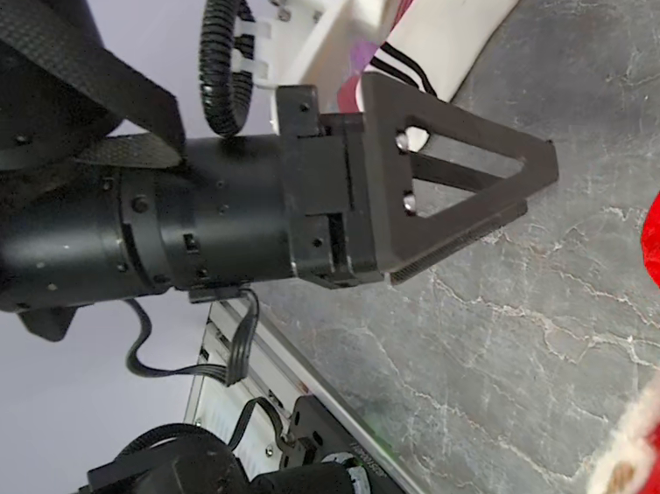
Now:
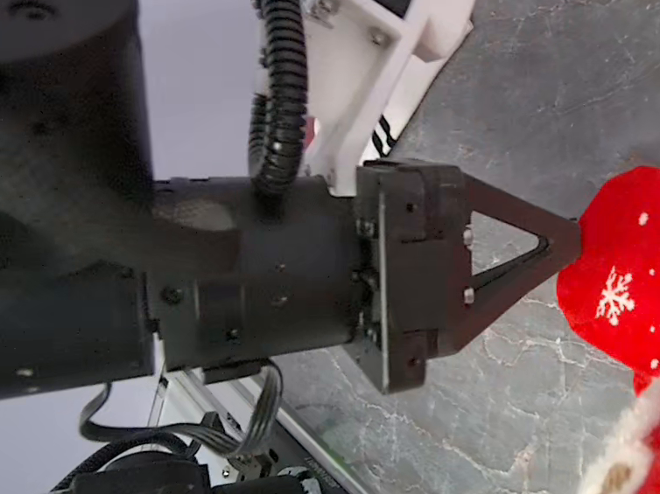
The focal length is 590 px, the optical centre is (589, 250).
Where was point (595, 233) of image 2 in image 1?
moved
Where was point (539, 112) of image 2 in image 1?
[608, 82]
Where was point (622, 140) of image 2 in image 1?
out of view
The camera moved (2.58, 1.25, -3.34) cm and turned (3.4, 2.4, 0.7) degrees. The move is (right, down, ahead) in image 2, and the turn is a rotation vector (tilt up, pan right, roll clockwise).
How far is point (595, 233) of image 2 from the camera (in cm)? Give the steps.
Match in image 1: it moved, so can't triangulate
Depth ≈ 26.2 cm
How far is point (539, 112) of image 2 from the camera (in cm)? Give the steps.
Match in image 1: (608, 82)
Lens distortion: small, but non-square pixels can throw off triangulation
Depth ≈ 35.6 cm
